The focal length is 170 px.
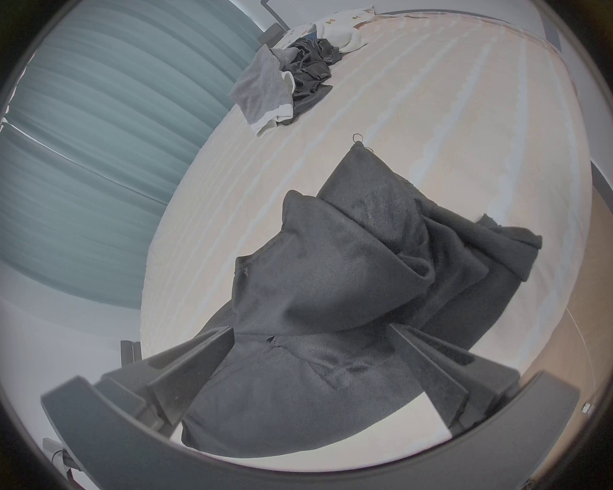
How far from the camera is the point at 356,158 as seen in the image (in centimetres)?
15.0

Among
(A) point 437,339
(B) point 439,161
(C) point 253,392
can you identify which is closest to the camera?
(A) point 437,339

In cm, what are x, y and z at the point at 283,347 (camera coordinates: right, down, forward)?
(-2.1, 9.2, 13.6)

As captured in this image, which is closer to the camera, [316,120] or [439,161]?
[439,161]

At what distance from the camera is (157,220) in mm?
1265

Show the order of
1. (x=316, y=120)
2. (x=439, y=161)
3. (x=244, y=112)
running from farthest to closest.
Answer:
(x=244, y=112)
(x=316, y=120)
(x=439, y=161)

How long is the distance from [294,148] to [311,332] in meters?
0.257

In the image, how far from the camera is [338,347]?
106 millimetres

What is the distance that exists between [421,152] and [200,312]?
396 millimetres

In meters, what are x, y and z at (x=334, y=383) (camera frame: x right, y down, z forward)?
(0.021, 0.102, 0.101)

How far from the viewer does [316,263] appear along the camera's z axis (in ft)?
0.428

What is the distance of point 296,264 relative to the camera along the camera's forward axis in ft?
0.483

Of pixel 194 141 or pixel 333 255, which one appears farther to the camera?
pixel 194 141

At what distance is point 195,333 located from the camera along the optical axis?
0.259 m

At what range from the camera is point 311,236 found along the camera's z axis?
14.5 cm

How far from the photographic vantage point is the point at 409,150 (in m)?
0.137

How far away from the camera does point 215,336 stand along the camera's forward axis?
0.073 m

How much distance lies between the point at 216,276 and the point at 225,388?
6.82 inches

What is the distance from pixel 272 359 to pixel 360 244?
5.27 inches

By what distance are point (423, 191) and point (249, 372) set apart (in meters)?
0.248

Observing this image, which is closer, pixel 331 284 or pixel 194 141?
pixel 331 284

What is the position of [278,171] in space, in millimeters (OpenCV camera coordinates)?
(-43, -115, 247)

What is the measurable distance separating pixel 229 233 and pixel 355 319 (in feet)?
0.817
